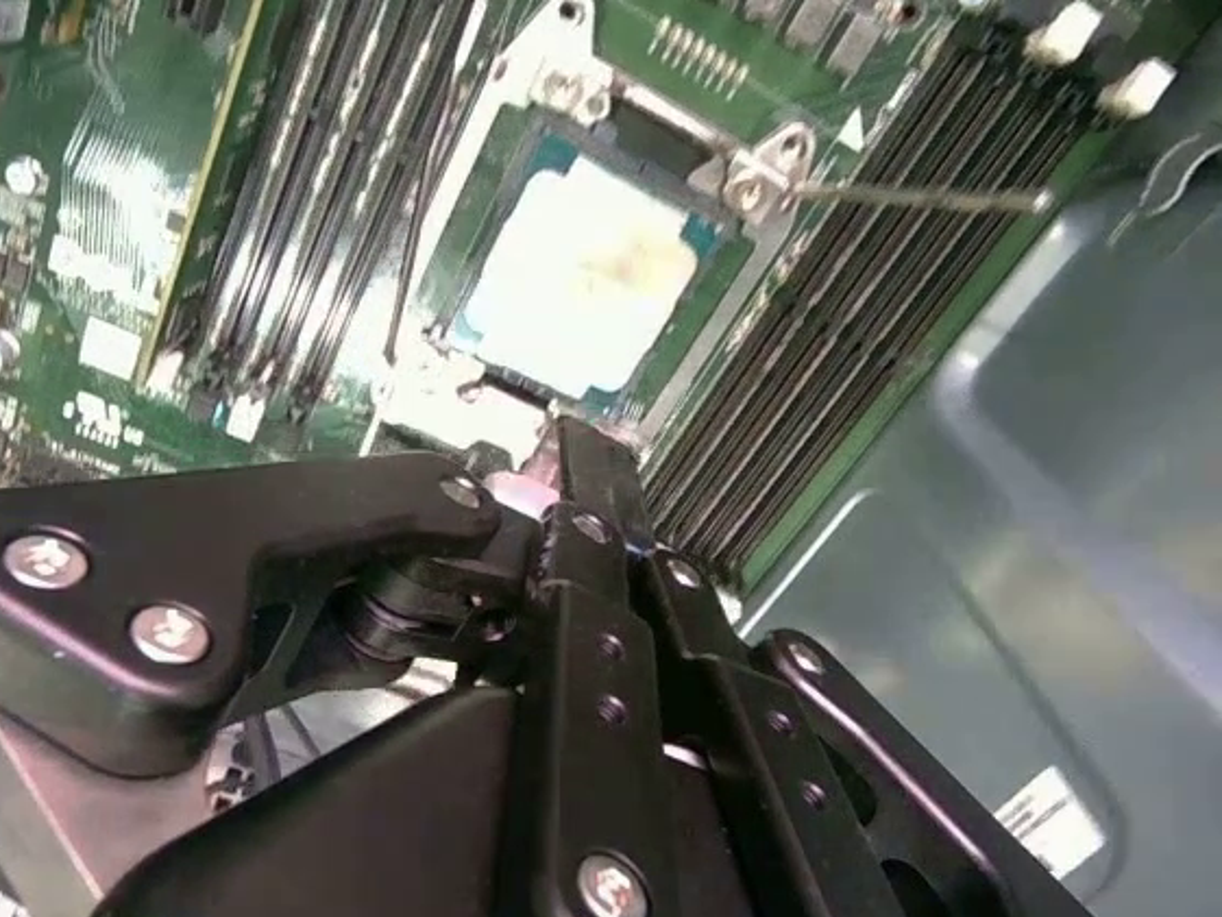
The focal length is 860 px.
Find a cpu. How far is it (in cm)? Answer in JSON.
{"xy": [580, 275], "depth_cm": 19.9}
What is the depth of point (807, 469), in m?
0.23
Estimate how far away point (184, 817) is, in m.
0.07
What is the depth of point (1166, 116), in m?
0.18
